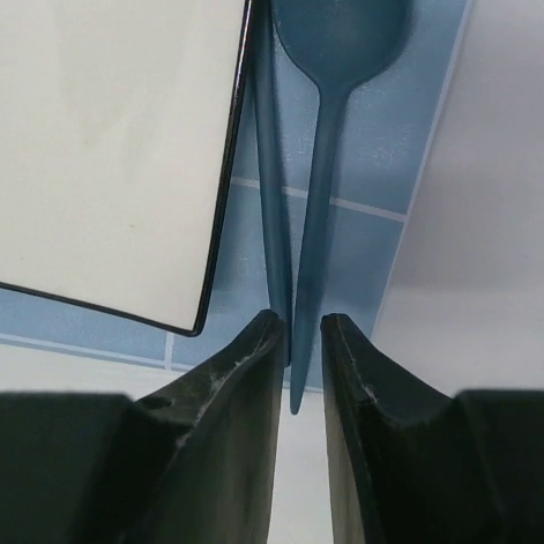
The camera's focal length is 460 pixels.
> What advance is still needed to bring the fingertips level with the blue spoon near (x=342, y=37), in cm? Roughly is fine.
6 centimetres
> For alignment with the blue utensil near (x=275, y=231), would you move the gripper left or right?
Left
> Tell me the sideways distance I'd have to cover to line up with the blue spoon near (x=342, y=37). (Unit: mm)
12 millimetres right
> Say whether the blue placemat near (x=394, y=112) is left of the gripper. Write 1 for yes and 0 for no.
0
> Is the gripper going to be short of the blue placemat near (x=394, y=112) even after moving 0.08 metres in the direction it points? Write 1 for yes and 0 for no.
0
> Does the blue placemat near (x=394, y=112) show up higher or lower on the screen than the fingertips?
Higher
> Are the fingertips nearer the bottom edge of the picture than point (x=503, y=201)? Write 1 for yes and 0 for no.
1
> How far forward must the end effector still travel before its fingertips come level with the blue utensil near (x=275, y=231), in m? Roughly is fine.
0.03 metres
